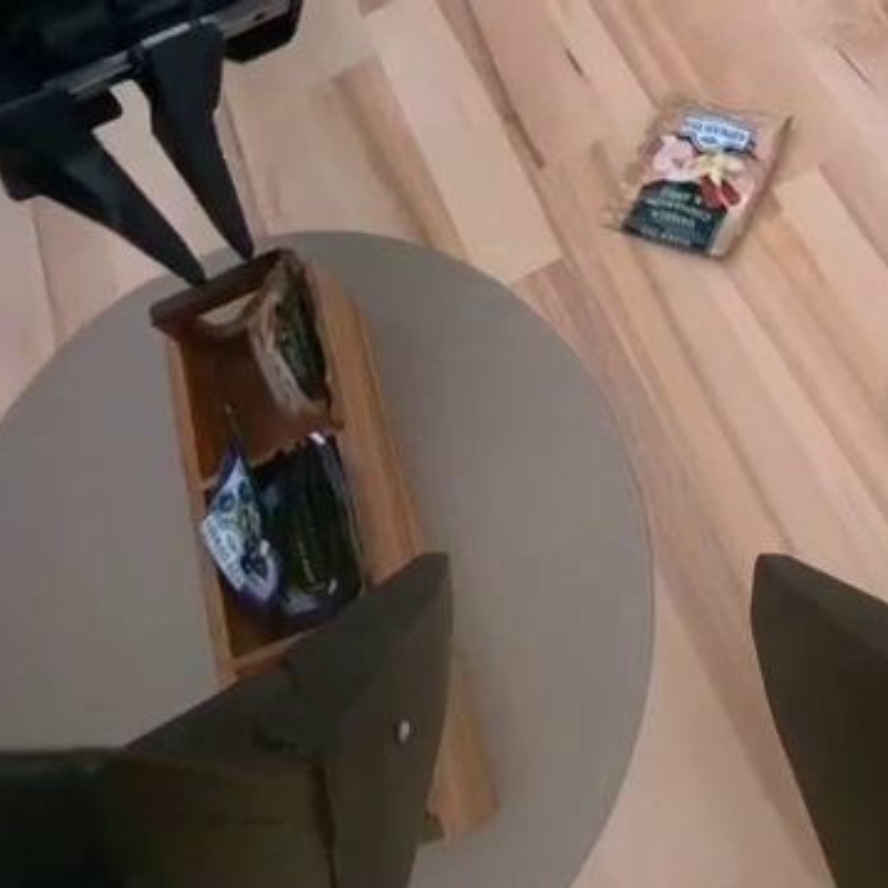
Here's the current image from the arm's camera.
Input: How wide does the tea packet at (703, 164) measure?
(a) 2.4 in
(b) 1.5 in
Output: a
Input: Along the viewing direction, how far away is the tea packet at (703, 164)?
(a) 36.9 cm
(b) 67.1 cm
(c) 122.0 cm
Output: a
